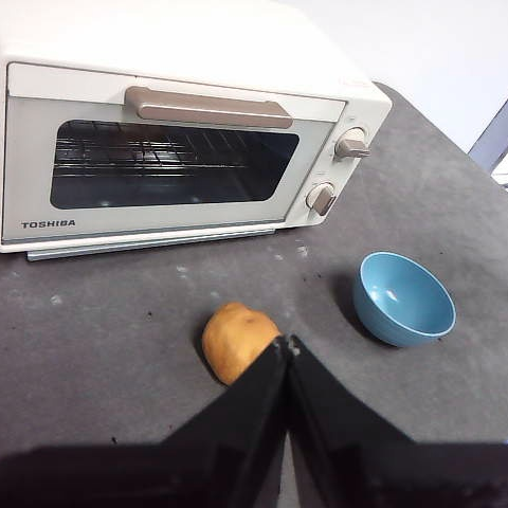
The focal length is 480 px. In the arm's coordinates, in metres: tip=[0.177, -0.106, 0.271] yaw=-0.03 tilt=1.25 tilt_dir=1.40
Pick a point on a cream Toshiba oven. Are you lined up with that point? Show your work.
Cream Toshiba oven: at (133, 124)
Where the gripper would land if it went straight down: below the image
Error right in the image ≈ -0.086 m
Error up in the image ≈ 0.276 m
Image right, in the arm's axes = (cos(yaw), sin(yaw)) = (cos(-0.03), sin(-0.03)) = (1.000, -0.030)
Image up, in the arm's axes = (-sin(yaw), cos(yaw)) = (0.030, 1.000)
Move = error right * image right + error up * image up = -0.086 * (1.000, -0.030) + 0.276 * (0.030, 1.000) = (-0.078, 0.279) m
Target = tip + move = (0.177, -0.106) + (-0.078, 0.279) = (0.099, 0.173) m
Distance to move = sqrt((-0.078)^2 + 0.279^2) = 0.290 m
Lined up (within 0.02 m)? 0.290 >= 0.02, so no
